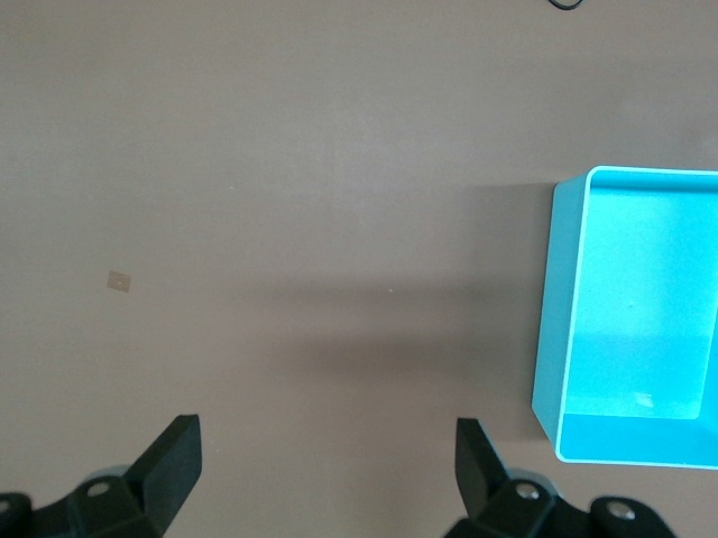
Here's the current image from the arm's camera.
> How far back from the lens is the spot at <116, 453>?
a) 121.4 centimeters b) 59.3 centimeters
b)
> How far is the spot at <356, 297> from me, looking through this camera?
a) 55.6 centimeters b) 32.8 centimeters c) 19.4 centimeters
a)
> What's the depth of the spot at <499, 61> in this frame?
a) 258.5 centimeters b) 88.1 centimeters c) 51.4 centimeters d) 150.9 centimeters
c)
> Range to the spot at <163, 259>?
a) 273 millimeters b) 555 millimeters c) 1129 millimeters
b)
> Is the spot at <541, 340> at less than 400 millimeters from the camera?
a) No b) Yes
a)
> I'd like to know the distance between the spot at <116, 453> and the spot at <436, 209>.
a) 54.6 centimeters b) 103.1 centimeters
a)
